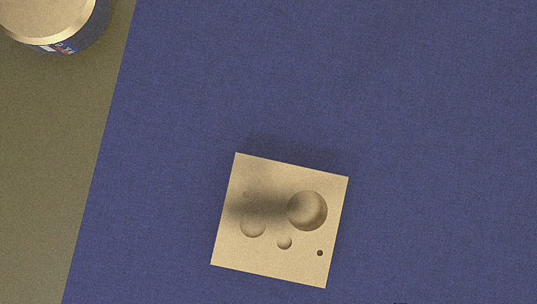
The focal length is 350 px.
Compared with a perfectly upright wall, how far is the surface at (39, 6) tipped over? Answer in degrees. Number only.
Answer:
90
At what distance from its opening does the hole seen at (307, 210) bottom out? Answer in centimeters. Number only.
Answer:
2
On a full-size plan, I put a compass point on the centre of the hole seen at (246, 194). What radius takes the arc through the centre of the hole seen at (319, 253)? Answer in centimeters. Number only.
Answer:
7
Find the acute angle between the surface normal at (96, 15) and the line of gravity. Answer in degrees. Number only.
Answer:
90
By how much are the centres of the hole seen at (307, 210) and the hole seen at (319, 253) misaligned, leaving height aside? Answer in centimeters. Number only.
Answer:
3
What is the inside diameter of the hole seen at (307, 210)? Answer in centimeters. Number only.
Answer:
3
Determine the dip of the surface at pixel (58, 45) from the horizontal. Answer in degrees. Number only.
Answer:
90
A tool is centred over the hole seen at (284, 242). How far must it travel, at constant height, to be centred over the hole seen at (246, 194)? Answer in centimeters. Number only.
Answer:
5
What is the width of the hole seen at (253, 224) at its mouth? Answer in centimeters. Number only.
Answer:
2
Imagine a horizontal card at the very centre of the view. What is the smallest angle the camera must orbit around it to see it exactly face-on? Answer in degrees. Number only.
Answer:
3
